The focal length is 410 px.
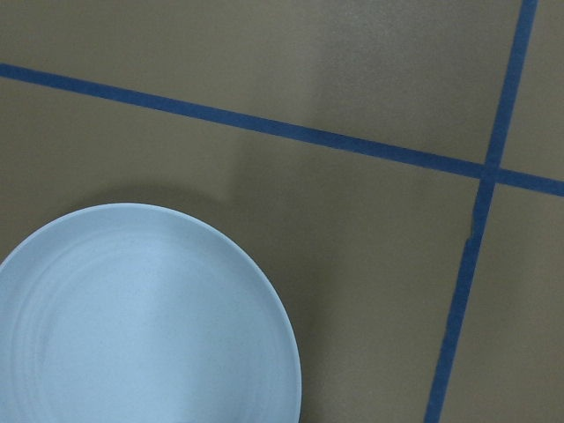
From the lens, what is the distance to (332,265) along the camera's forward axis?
279 mm

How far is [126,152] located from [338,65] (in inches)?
6.39

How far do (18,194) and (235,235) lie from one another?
16.5 cm

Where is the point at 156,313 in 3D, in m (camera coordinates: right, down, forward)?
(-0.088, 0.072, 0.283)

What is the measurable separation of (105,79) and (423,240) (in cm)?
25.2

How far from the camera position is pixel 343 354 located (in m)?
0.277

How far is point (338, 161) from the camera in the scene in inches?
10.99

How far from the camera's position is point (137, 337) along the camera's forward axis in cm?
28.4

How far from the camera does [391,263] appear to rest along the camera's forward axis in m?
0.275

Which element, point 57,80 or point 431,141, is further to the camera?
point 57,80

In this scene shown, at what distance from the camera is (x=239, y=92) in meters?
0.286

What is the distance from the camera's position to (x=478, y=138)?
271 mm

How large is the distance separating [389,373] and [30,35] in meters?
0.353

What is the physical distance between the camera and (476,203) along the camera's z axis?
27.1 cm

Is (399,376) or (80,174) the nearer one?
(399,376)

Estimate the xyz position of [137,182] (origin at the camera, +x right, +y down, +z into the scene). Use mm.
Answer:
(-105, -20, 292)

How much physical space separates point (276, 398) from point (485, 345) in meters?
0.142

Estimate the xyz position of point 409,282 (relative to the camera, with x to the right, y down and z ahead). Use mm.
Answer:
(85, 49, 274)

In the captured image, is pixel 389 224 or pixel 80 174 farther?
pixel 80 174

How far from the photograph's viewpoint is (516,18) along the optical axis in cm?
27.0

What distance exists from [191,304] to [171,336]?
0.027m
